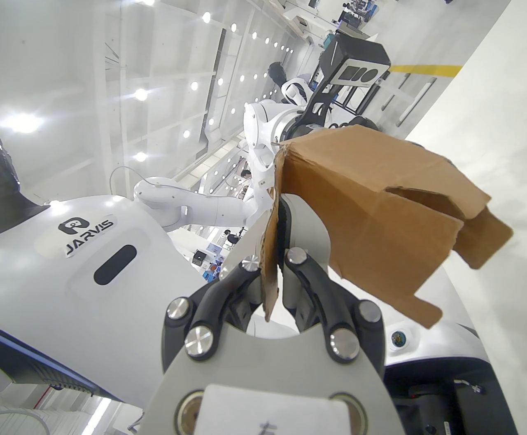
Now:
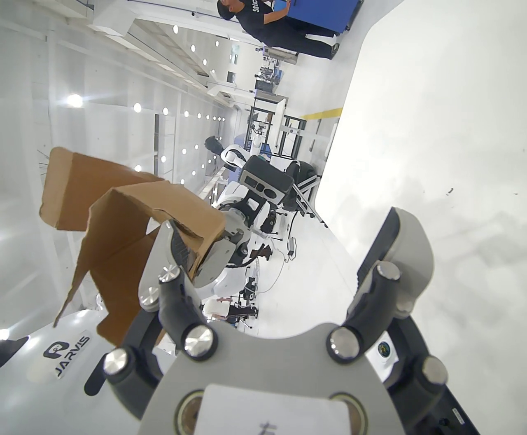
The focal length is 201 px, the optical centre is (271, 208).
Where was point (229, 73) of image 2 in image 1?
out of view
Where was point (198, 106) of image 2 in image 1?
[269, 29]
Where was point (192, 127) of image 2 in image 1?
[257, 53]
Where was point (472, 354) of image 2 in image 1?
out of view
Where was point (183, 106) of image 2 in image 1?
[253, 25]
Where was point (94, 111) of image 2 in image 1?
[164, 12]
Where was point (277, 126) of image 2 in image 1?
hidden
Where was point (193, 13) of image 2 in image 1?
out of view
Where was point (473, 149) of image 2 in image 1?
out of view
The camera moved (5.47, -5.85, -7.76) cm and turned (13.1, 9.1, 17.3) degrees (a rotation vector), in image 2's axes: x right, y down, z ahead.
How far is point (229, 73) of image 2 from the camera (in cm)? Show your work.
Same point in image 1: out of view, so can't triangulate
Depth by eye ≈ 642.9 cm
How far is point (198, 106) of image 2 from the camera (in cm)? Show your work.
Same point in image 1: (269, 29)
Lens distortion: too large to triangulate
Depth by eye ≈ 677.2 cm
